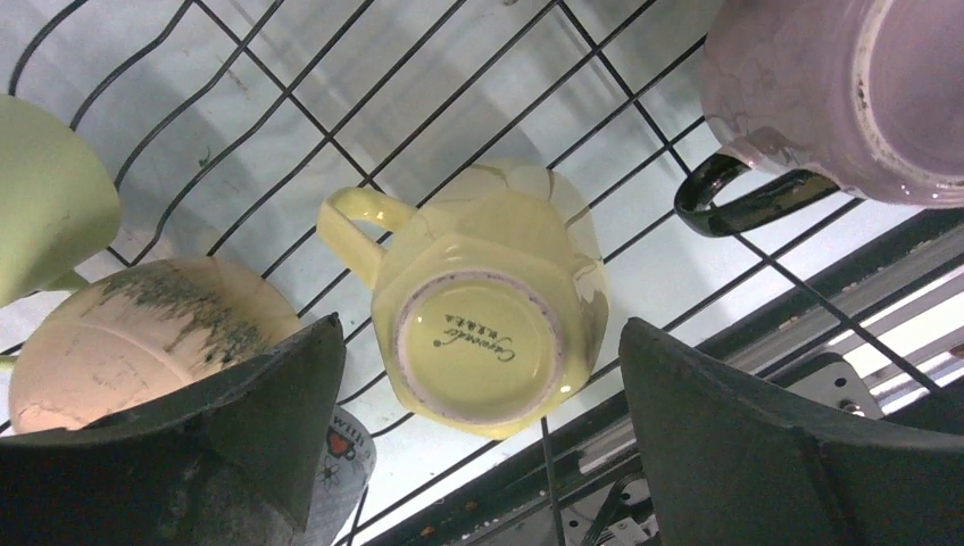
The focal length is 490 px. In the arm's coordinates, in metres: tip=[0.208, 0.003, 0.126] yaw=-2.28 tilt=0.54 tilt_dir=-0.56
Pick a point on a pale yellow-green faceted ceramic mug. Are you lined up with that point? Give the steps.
Pale yellow-green faceted ceramic mug: at (487, 278)
Spot straight below the gripper: (480, 328)
Error right in the image ≈ 0.004 m
Error up in the image ≈ 0.025 m
Image right, in the arm's axes = (cos(yaw), sin(yaw)) = (cos(-2.28), sin(-2.28)) = (-0.651, -0.759)
Image up, in the arm's axes = (-sin(yaw), cos(yaw)) = (0.759, -0.651)
Move = error right × image right + error up × image up = 0.004 × (-0.651, -0.759) + 0.025 × (0.759, -0.651) = (0.016, -0.019) m
Target = tip + move = (0.208, 0.003) + (0.016, -0.019) = (0.224, -0.016) m
Length of the move = √(0.016² + (-0.019)²) = 0.025 m
Lined up (within 0.02 m)? 0.025 ≥ 0.02, so no
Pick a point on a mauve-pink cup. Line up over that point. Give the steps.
Mauve-pink cup: at (831, 91)
Spot straight below the gripper: (480, 328)
Error right in the image ≈ 0.092 m
Error up in the image ≈ 0.069 m
Image right, in the arm's axes = (cos(yaw), sin(yaw)) = (cos(-2.28), sin(-2.28)) = (-0.651, -0.759)
Image up, in the arm's axes = (-sin(yaw), cos(yaw)) = (0.759, -0.651)
Move = error right × image right + error up × image up = 0.092 × (-0.651, -0.759) + 0.069 × (0.759, -0.651) = (-0.008, -0.115) m
Target = tip + move = (0.208, 0.003) + (-0.008, -0.115) = (0.200, -0.112) m
Length of the move = √((-0.008)² + (-0.115)²) = 0.115 m
Lined up already (within 0.02 m)? 0.115 ≥ 0.02, so no
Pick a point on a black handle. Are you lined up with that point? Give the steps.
Black handle: at (802, 187)
Spot straight below the gripper: (480, 328)
Error right in the image ≈ 0.097 m
Error up in the image ≈ 0.041 m
Image right, in the arm's axes = (cos(yaw), sin(yaw)) = (cos(-2.28), sin(-2.28)) = (-0.651, -0.759)
Image up, in the arm's axes = (-sin(yaw), cos(yaw)) = (0.759, -0.651)
Move = error right × image right + error up × image up = 0.097 × (-0.651, -0.759) + 0.041 × (0.759, -0.651) = (-0.032, -0.100) m
Target = tip + move = (0.208, 0.003) + (-0.032, -0.100) = (0.176, -0.097) m
Length of the move = √((-0.032)² + (-0.100)²) = 0.105 m
Lined up (within 0.02 m)? 0.105 ≥ 0.02, so no
